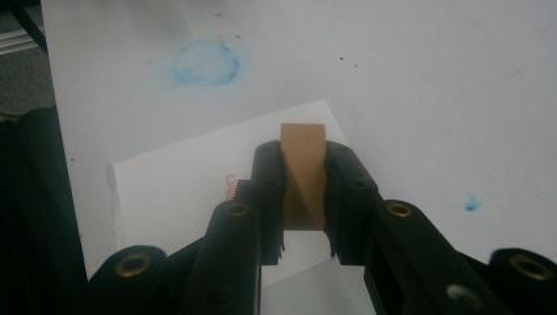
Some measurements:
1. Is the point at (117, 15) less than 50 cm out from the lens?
yes
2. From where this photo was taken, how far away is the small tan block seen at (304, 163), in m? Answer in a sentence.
The small tan block seen at (304, 163) appears at a camera distance of 0.10 m.
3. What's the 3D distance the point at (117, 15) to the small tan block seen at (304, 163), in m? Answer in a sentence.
The vector from the point at (117, 15) to the small tan block seen at (304, 163) has a length of 0.22 m.
